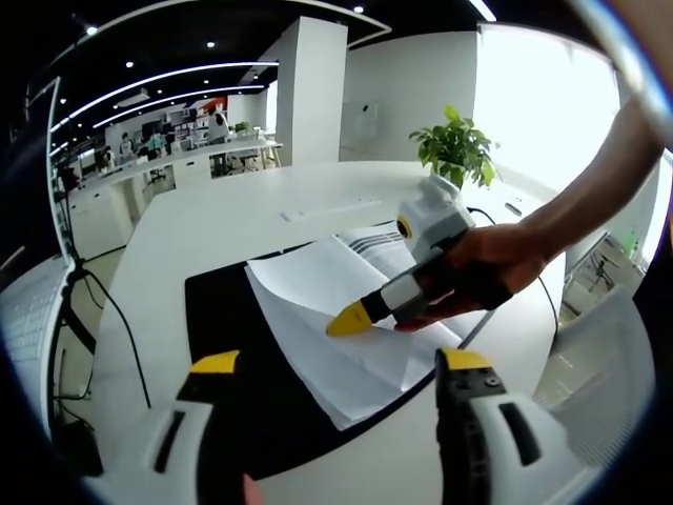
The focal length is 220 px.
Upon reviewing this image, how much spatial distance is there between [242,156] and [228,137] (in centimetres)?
67.1

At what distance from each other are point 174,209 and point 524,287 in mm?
849

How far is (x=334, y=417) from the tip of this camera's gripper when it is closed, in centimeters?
11.1

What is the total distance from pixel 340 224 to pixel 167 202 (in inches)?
26.13

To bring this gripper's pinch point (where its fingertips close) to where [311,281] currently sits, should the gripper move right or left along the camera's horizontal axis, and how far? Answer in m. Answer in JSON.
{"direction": "left", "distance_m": 0.045}

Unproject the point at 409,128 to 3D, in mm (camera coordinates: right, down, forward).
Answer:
(951, -1670, 2570)

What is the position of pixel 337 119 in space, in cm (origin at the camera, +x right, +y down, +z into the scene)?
(-3.3, -185.1, 270.5)

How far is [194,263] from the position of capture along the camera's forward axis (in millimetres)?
351

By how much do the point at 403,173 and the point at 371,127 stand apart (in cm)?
239.6

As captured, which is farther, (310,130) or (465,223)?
(310,130)

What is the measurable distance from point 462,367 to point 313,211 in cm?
52.3

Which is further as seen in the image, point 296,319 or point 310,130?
point 310,130

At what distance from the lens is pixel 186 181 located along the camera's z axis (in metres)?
1.765

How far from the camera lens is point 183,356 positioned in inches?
7.84

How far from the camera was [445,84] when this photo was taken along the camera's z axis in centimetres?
192.7

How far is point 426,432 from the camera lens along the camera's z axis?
0.492ft

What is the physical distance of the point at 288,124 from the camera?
2.486 meters

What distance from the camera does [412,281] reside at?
180mm

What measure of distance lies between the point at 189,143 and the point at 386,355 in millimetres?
3572

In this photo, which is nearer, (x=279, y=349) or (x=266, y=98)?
(x=279, y=349)

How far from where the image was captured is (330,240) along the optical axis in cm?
42.2

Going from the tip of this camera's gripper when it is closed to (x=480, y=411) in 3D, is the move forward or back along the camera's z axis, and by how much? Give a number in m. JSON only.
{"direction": "back", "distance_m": 0.070}

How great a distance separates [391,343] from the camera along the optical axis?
242 millimetres

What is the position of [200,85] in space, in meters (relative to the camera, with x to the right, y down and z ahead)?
(-4.162, -4.979, 4.211)

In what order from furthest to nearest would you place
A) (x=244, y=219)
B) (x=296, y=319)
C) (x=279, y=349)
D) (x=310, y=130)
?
(x=310, y=130)
(x=244, y=219)
(x=296, y=319)
(x=279, y=349)

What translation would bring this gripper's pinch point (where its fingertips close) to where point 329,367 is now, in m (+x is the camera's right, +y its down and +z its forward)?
(-0.014, 0.065, 0.099)

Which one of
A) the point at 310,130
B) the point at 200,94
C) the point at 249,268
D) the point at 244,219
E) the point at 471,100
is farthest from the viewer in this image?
the point at 200,94
